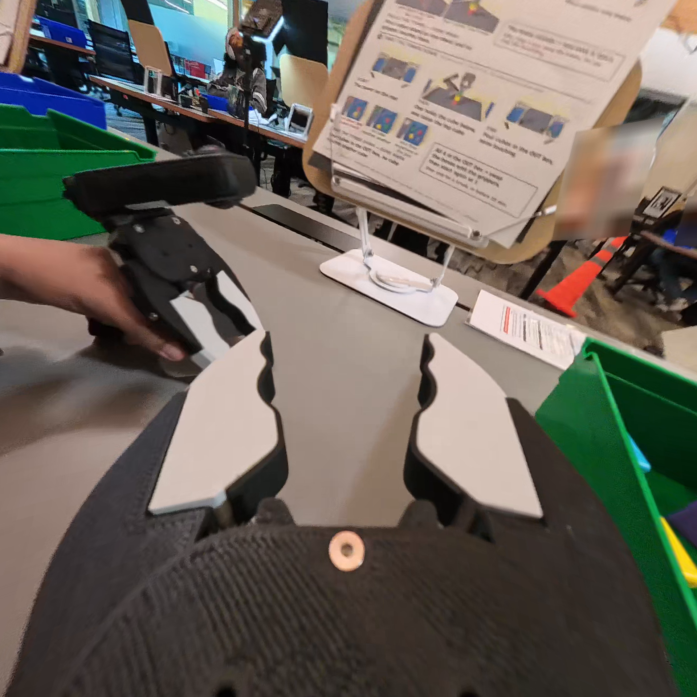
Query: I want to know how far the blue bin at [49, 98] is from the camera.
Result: I'd estimate 56.2 centimeters.
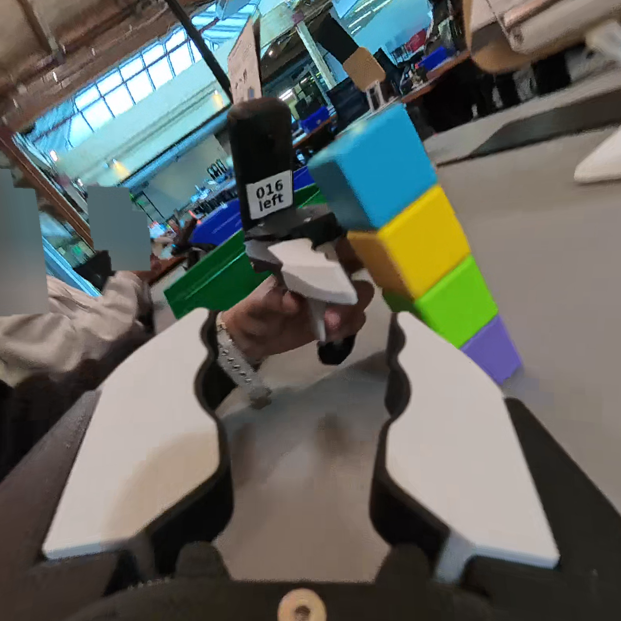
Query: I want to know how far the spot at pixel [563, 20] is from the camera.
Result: I'd estimate 30.6 centimeters.
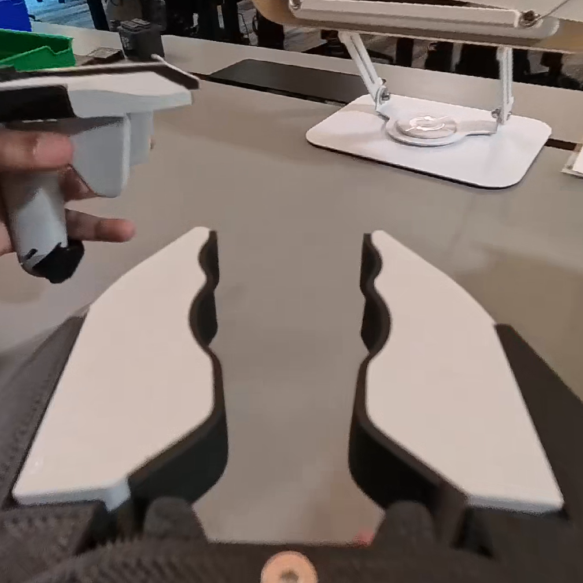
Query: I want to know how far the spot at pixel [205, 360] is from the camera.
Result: I'd estimate 8.5 centimeters.
